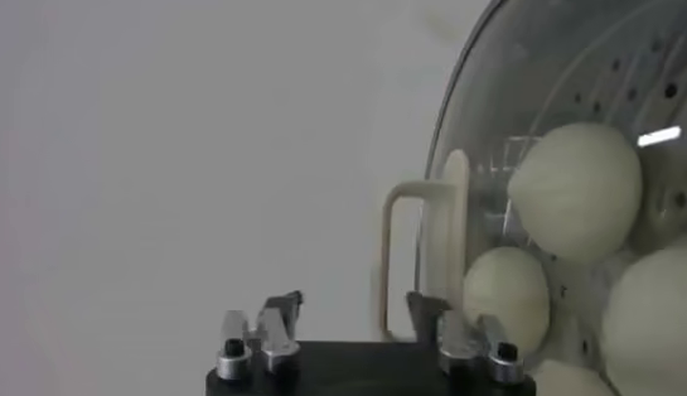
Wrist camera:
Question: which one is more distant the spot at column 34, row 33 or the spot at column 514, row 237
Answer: The spot at column 34, row 33.

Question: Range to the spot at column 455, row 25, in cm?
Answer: Roughly 56.9 centimeters.

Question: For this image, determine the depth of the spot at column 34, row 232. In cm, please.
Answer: Roughly 52.0 centimeters.

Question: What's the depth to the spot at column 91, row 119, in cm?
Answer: Roughly 53.8 centimeters.

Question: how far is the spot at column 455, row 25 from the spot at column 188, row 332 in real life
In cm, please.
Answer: Roughly 53.3 centimeters.

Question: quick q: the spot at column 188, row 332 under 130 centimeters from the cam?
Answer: Yes.

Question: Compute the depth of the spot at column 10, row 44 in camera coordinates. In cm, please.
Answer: Roughly 54.3 centimeters.

